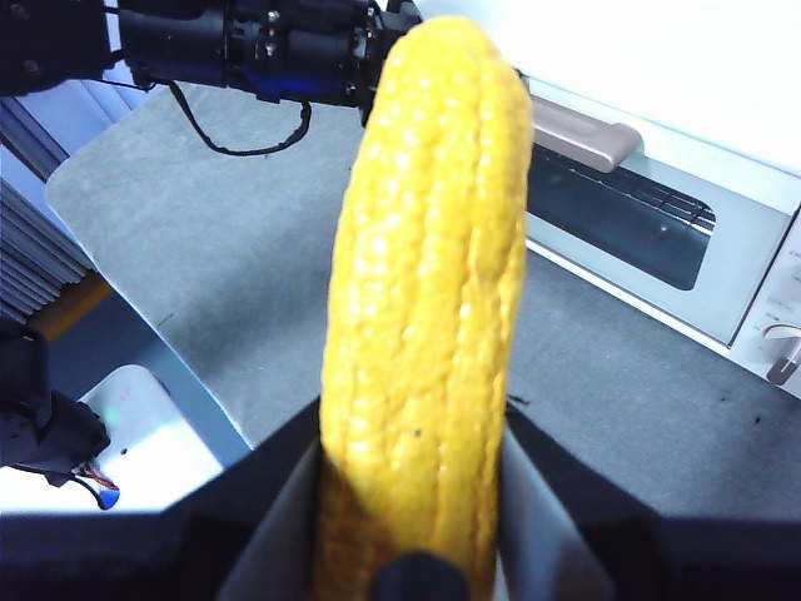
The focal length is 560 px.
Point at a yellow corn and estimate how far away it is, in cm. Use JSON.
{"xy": [429, 253], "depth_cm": 10.3}
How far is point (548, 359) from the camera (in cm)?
44.7
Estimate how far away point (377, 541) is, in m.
0.104
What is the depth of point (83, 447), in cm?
45.6
